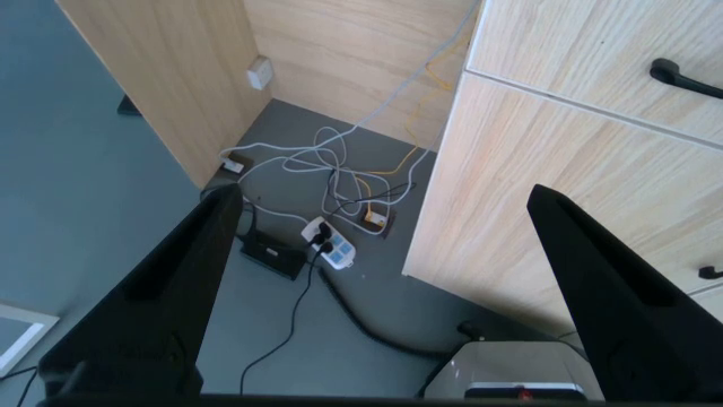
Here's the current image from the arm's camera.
Which sits further from the lens, the point at (307, 216) or the point at (582, 101)? point at (307, 216)
Which sits further from the lens, the point at (565, 79) or the point at (180, 207)? point at (180, 207)
Which sits further from the lens, the point at (603, 129) or the point at (241, 93)? point at (241, 93)
Tell me how far into the scene the point at (337, 291) sits, measured from the camera. I need it in cm. Leave out the unit. 104.6
